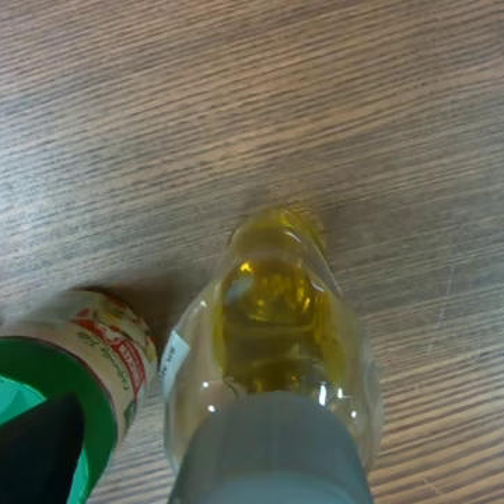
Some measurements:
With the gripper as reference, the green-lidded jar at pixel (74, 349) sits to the left.
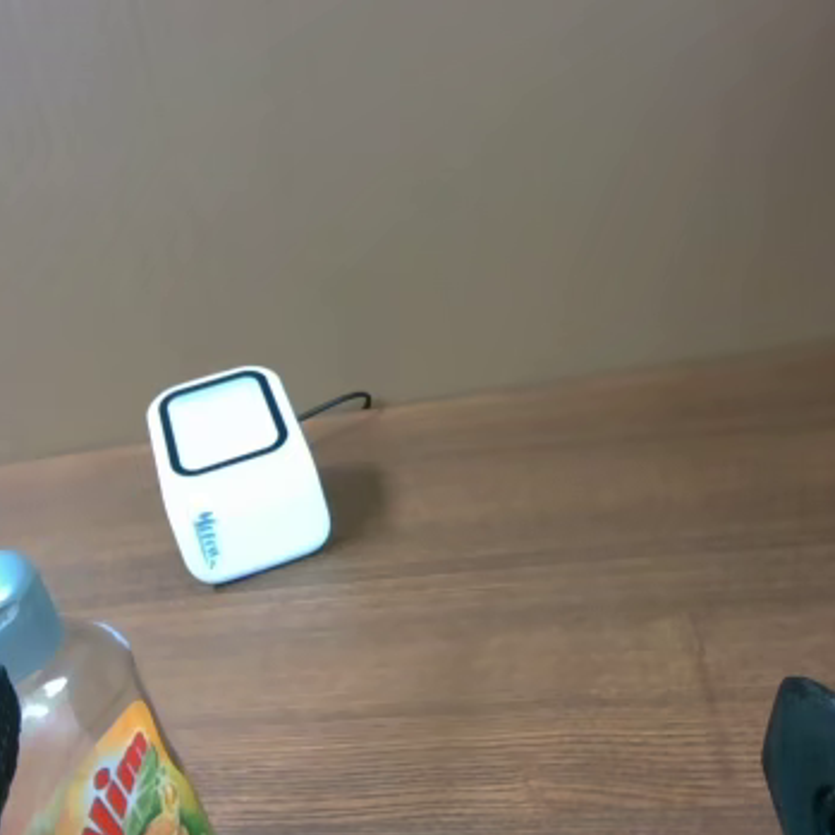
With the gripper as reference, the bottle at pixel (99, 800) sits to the left.
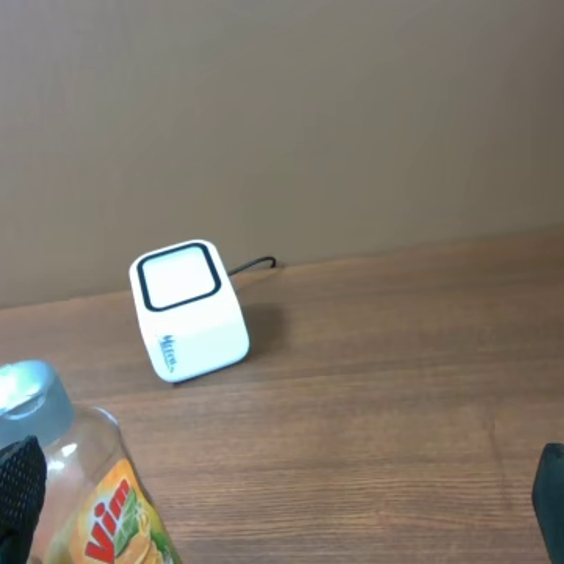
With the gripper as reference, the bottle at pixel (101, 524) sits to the left.
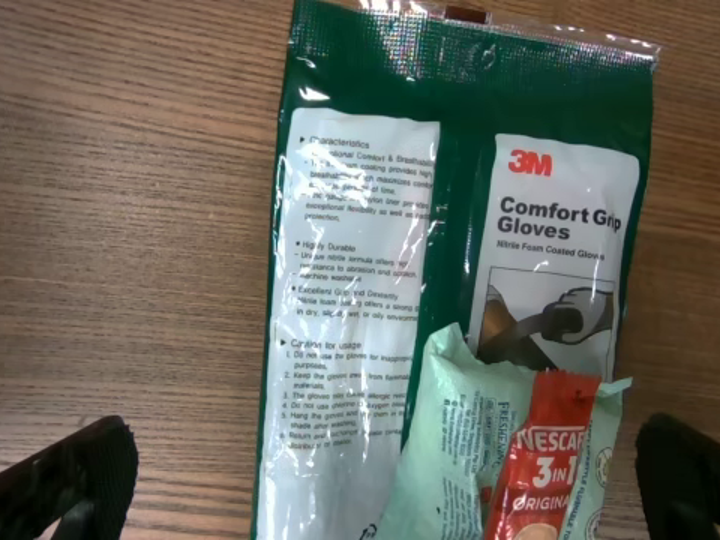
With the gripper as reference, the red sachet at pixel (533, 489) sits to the right.
